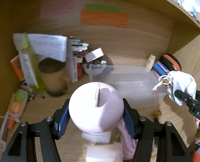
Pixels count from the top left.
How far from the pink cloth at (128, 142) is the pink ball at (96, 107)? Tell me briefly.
The distance is about 154 mm.

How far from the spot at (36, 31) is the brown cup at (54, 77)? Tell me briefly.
The distance is about 261 mm.

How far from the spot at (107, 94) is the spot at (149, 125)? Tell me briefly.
The distance is about 52 mm.

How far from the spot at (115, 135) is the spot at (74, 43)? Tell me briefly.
The distance is about 322 mm.

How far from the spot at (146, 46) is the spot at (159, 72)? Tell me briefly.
The distance is about 154 mm.

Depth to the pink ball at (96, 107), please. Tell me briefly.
Roughly 86 mm.

